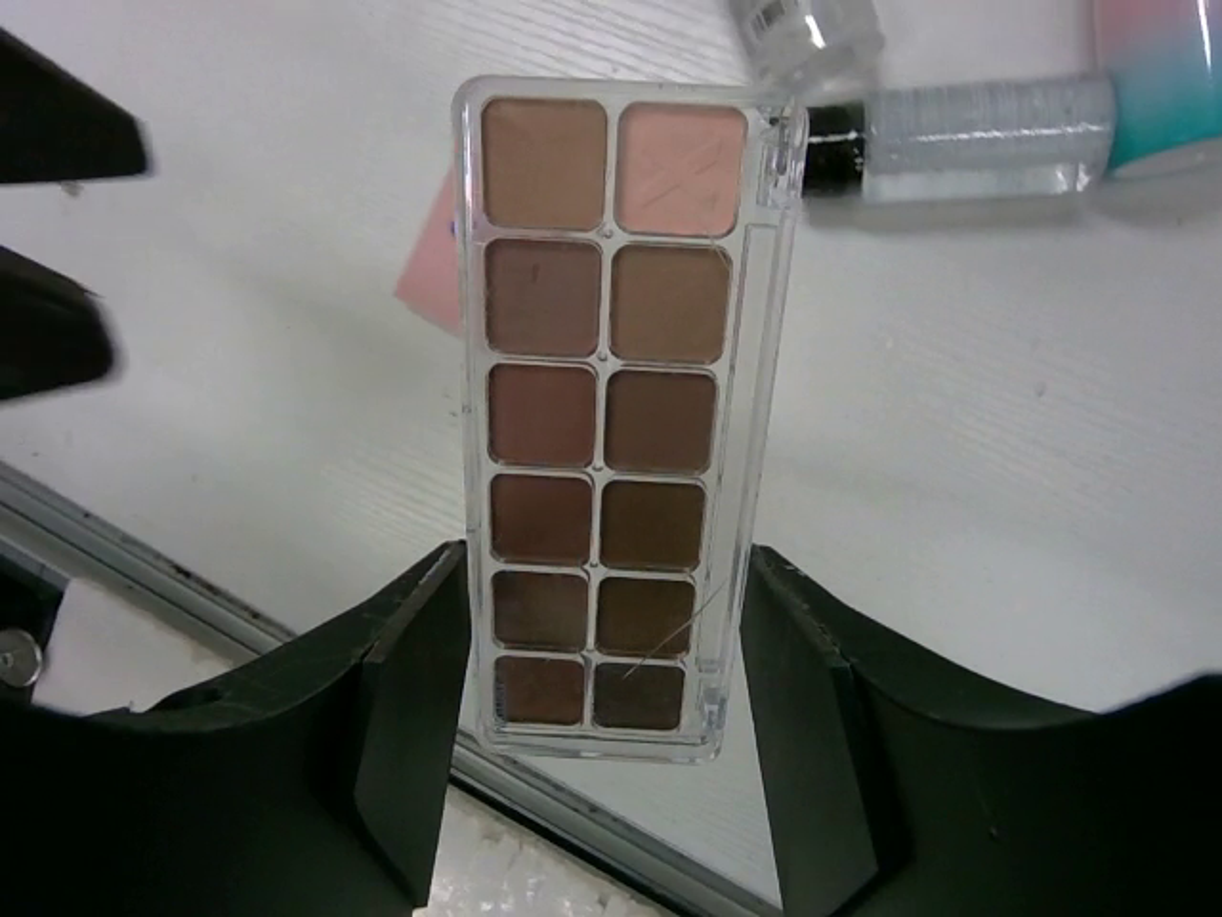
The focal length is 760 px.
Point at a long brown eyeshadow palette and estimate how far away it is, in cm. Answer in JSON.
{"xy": [611, 404], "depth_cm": 12.8}
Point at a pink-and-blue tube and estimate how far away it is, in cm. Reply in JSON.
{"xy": [1158, 77], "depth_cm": 20.9}
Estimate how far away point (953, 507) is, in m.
0.266
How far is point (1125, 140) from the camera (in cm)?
21.8
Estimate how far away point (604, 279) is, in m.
0.120
